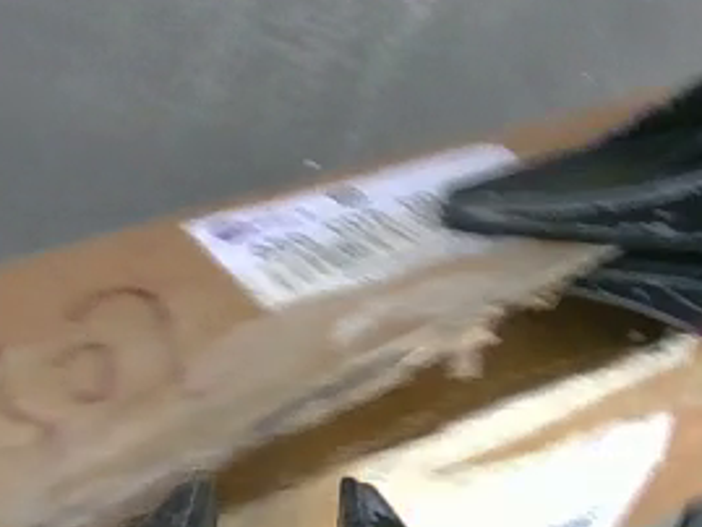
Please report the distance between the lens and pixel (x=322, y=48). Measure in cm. 33.7 cm
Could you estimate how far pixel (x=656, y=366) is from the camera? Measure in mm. 194 mm
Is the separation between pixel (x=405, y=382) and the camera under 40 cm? Yep
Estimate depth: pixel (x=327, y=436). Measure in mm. 165 mm
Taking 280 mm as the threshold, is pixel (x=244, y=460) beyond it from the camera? Nope
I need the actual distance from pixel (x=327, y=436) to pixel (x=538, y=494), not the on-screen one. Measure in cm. 5.4 cm
